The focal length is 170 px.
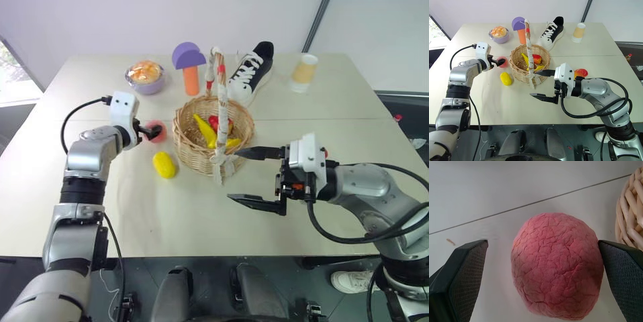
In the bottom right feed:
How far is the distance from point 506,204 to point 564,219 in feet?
0.267

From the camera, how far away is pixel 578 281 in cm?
8.3

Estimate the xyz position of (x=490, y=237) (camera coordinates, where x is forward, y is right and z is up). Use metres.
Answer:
(0.144, -0.039, 0.003)

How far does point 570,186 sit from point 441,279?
153 millimetres

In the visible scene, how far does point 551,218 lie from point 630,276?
4.9 centimetres

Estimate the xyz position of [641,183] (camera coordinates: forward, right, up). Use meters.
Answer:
(0.119, 0.074, 0.041)

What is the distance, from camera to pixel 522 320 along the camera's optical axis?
106 millimetres

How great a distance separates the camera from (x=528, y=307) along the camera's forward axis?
89 millimetres

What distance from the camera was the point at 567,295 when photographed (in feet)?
0.266

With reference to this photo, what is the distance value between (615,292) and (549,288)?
33 mm

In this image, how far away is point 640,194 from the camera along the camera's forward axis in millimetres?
113

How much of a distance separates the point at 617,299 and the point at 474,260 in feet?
0.234

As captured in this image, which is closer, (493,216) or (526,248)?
(526,248)

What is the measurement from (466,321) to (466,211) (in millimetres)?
113

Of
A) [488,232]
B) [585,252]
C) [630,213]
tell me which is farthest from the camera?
[488,232]

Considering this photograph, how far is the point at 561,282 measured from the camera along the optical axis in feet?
0.267

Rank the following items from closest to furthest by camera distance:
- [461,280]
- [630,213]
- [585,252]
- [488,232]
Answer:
1. [461,280]
2. [585,252]
3. [630,213]
4. [488,232]

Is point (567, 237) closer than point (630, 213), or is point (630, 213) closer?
point (567, 237)

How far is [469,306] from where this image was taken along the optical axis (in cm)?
7.3

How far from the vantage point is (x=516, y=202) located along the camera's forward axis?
164mm

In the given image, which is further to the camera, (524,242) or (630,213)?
(630,213)

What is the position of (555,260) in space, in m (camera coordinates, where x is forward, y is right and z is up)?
(0.084, 0.009, -0.009)

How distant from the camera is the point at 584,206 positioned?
6.46 inches
